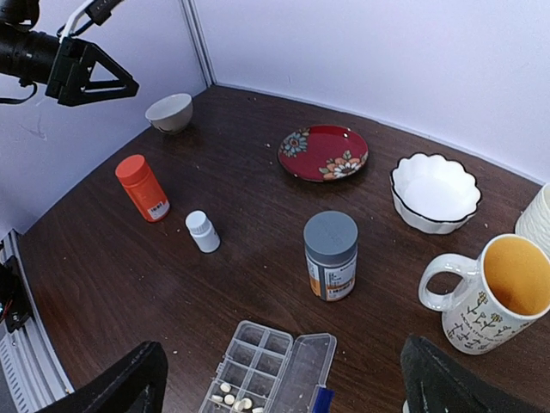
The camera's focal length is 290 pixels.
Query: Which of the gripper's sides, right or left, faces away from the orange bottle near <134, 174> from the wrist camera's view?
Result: Right
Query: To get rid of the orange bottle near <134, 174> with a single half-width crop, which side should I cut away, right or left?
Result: Left
